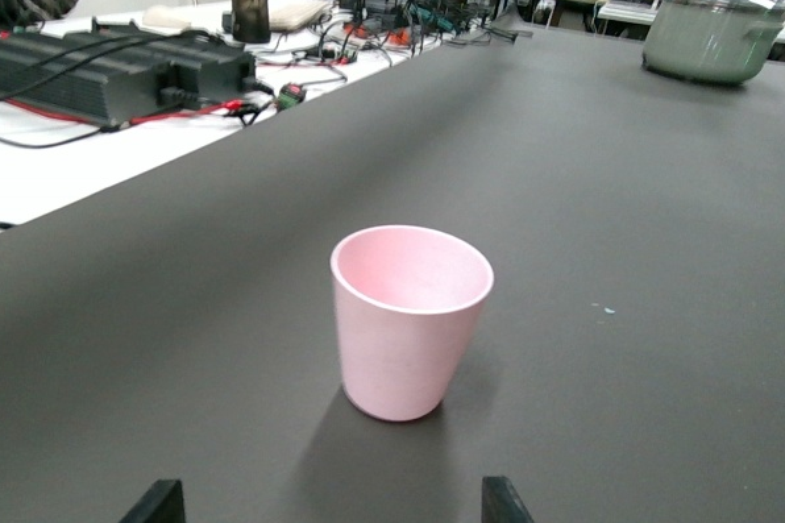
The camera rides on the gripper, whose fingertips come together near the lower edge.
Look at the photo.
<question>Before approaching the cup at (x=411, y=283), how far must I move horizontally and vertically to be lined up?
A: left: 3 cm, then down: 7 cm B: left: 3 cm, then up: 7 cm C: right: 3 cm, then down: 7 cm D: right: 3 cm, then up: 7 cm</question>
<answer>D</answer>
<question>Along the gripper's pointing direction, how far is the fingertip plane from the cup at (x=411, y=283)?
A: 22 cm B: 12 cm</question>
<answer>B</answer>
